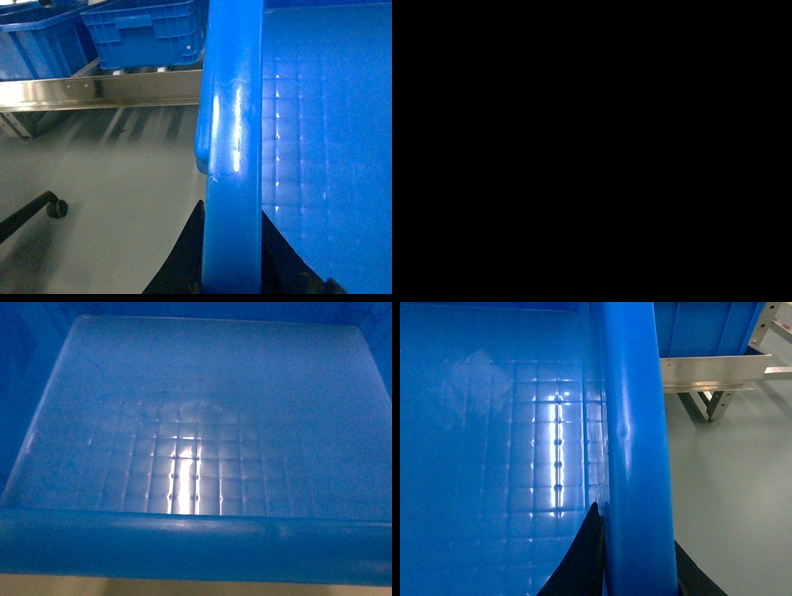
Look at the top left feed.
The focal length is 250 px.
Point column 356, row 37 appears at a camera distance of 251 millimeters.
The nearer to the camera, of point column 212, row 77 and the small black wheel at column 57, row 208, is point column 212, row 77.
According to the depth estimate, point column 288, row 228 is 206 millimeters from the camera.
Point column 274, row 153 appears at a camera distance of 226 millimeters.
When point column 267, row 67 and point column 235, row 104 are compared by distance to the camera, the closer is point column 235, row 104.
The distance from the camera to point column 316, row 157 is 221 millimeters.
